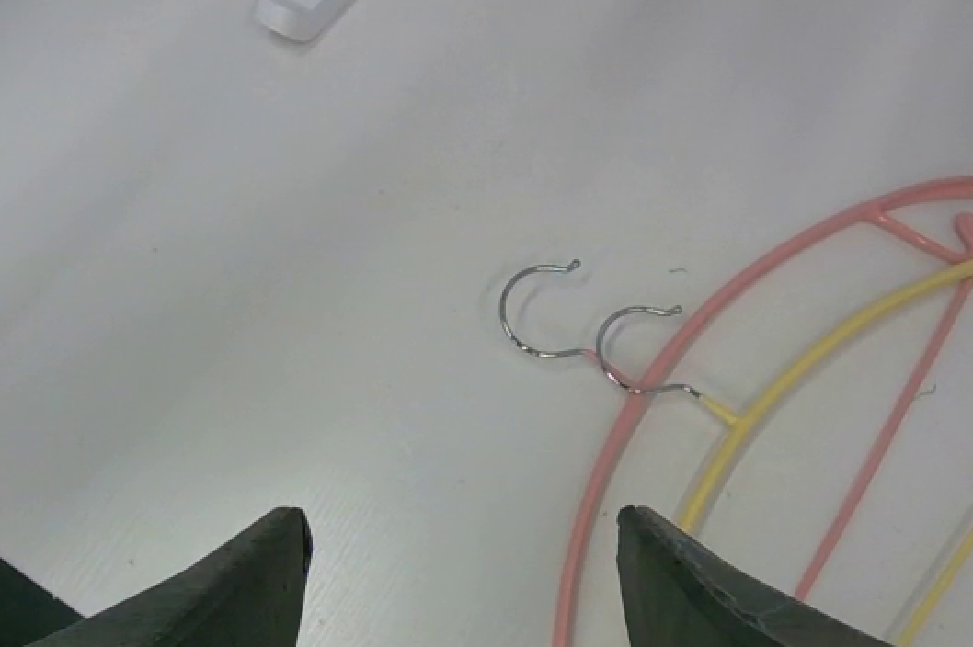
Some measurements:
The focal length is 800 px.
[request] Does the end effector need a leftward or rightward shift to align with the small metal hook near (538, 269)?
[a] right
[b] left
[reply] a
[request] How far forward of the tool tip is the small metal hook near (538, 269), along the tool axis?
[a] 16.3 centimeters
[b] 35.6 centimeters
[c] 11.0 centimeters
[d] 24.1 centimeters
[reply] d
